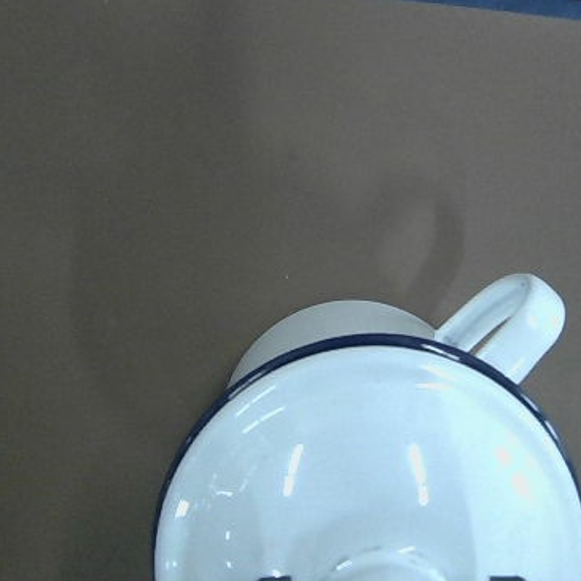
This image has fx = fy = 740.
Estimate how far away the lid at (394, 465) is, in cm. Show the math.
True size ≈ 9.8 cm
Edges: (175, 465), (569, 465)
Size in the image = 569 - 175 = 394 px
Depth = focal length · true size / size in the image = 740 · 9.8 / 394 = 18.4 cm
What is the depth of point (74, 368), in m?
0.280
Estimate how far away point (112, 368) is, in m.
0.281
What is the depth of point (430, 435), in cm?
17.8
